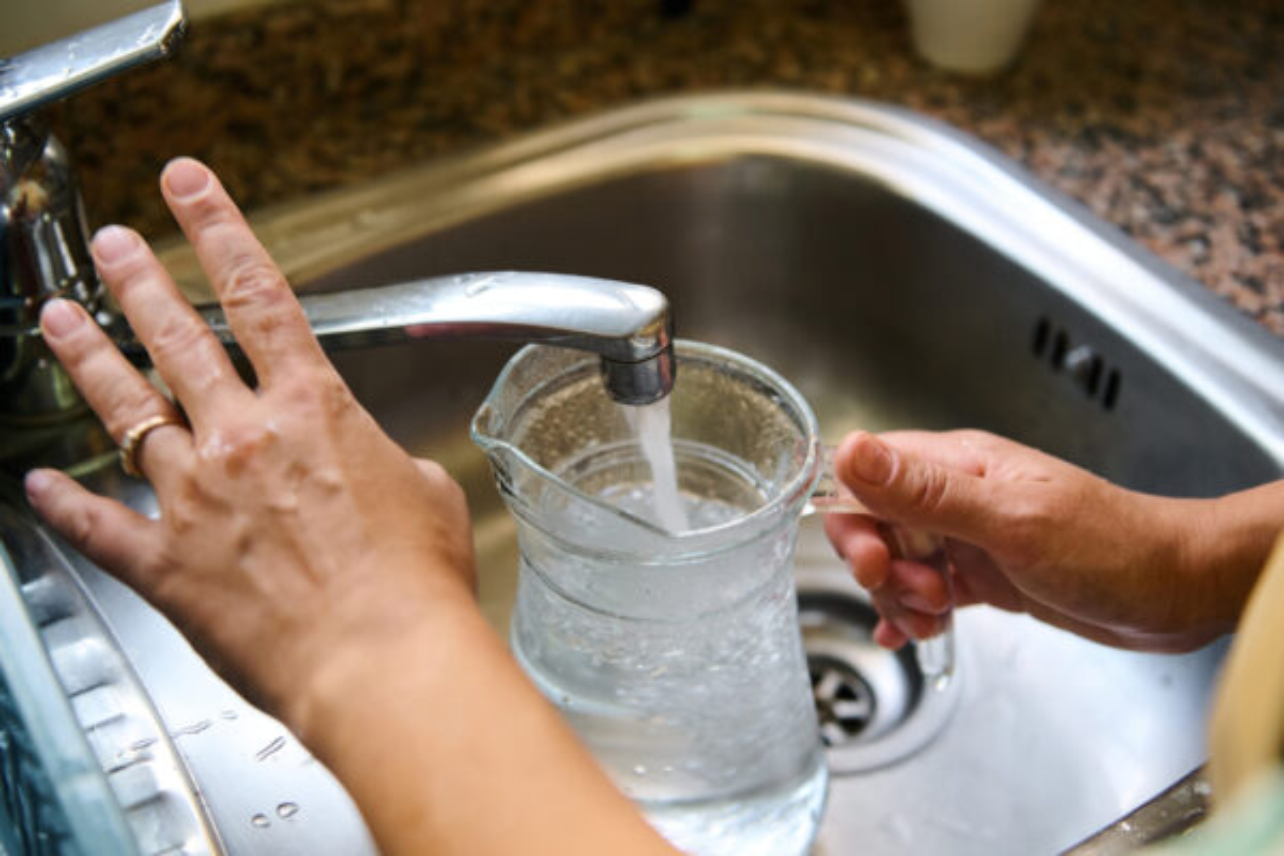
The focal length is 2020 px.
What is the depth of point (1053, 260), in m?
0.869
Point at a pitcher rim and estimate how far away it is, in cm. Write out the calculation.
Location: (634, 518)
Edge pixels: (471, 433), (818, 450)
Apparent size = √((818 − 471)² + (450 − 433)²) = 347 px
Real size ≈ 11.2 cm
Depth = focal length × real size / apparent size = 2020 × 11.2 / 347 = 65.2 cm
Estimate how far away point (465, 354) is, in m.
0.934
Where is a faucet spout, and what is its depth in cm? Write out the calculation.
Location: (503, 319)
Edge pixels: (118, 337), (670, 332)
Apparent size = √((670 − 118)² + (337 − 332)²) = 552 px
Real size ≈ 17.5 cm
Depth = focal length × real size / apparent size = 2020 × 17.5 / 552 = 64.0 cm
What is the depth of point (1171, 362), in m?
0.813
